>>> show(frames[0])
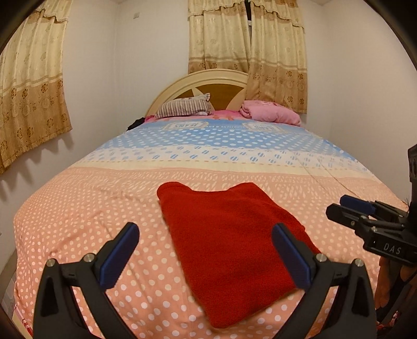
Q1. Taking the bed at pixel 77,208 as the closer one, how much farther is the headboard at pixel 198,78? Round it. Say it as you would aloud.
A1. One hundred thirty-one centimetres.

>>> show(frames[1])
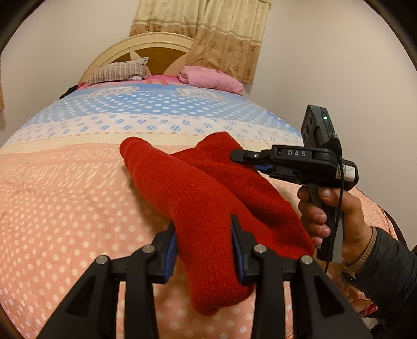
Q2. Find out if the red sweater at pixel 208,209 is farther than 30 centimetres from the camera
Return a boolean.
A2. False

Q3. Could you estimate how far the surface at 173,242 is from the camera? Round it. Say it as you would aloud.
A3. Nine centimetres.

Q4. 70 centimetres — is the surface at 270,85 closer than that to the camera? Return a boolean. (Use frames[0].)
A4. False

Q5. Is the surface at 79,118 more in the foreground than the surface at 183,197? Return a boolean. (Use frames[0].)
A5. False

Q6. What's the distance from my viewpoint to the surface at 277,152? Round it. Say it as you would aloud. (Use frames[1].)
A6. Sixteen centimetres.

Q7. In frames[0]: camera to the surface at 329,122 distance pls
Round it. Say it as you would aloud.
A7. One hundred fifty-nine centimetres.

